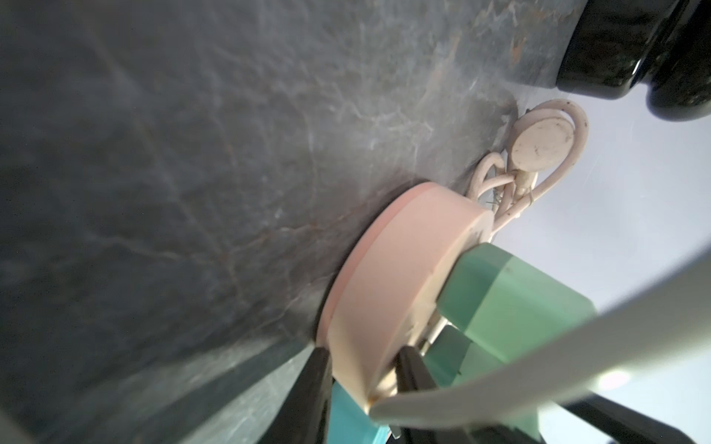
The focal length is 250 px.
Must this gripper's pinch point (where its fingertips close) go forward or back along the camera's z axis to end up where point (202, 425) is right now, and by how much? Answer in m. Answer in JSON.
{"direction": "back", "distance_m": 0.024}

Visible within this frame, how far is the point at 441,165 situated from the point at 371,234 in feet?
0.182

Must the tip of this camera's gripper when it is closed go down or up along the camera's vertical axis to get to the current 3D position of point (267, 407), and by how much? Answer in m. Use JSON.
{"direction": "down", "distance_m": 0.017}

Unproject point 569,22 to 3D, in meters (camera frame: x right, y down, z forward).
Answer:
(0.154, -0.135, 0.182)

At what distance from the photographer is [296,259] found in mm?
71

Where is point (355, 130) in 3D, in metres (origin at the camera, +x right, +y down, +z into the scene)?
(-0.001, -0.022, 0.066)

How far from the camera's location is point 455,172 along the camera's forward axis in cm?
14.3

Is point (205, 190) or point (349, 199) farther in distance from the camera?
point (349, 199)

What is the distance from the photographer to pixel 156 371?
5.3 centimetres

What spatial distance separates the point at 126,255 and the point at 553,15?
0.730 feet

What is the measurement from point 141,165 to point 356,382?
8.4 cm

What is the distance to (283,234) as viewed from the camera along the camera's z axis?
0.063 m

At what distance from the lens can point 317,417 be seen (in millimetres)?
72

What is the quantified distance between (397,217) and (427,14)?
2.23 inches

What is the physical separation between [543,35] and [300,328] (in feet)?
0.675

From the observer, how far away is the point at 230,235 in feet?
0.170

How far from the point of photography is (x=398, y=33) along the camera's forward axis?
0.204 feet

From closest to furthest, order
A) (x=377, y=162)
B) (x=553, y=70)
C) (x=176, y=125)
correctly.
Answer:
(x=176, y=125), (x=377, y=162), (x=553, y=70)

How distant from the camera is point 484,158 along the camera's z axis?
172 mm

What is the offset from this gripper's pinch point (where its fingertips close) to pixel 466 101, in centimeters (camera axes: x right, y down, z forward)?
(4.8, -9.9, 1.5)

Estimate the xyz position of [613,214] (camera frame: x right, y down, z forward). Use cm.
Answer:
(39.4, -0.7, 38.4)

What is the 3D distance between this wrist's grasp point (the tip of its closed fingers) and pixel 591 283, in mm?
515

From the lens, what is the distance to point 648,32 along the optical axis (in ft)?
0.584

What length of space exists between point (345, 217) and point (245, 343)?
44 mm

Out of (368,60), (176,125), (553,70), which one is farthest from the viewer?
(553,70)

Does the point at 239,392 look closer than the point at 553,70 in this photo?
Yes

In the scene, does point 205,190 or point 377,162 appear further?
point 377,162
